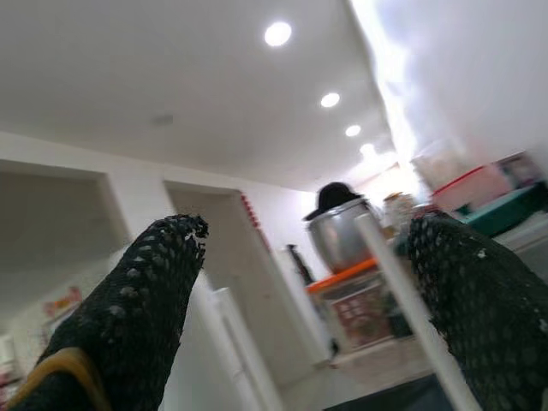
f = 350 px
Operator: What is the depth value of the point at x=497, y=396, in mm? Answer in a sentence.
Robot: The estimated depth of the point at x=497, y=396 from the camera is 65 mm.
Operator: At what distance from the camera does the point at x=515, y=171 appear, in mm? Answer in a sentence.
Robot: The estimated depth of the point at x=515, y=171 from the camera is 927 mm.
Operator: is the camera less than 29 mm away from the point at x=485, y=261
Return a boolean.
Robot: False
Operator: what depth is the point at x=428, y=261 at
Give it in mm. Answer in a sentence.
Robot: The estimated depth of the point at x=428, y=261 from the camera is 86 mm.
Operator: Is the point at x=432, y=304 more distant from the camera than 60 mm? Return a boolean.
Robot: True
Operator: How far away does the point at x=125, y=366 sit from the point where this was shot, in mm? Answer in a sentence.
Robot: From the lens, the point at x=125, y=366 is about 61 mm away.
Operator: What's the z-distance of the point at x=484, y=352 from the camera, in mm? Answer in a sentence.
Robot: The picture puts the point at x=484, y=352 at a depth of 68 mm.
